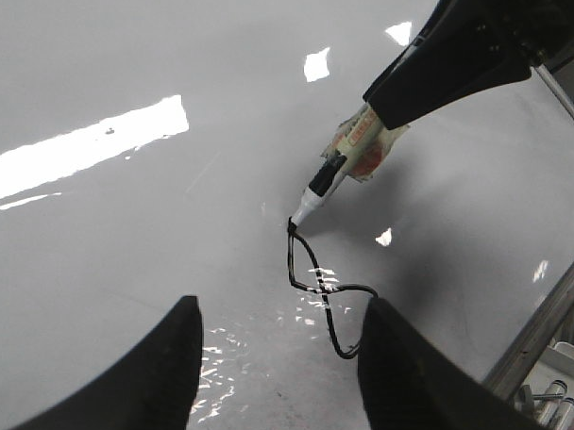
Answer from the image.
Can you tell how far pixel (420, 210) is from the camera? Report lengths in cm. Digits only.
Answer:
35.1
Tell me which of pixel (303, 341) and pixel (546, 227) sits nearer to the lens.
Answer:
pixel (303, 341)
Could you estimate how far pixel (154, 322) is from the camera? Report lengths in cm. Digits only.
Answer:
22.8
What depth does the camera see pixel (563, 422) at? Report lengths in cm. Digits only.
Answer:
46.6
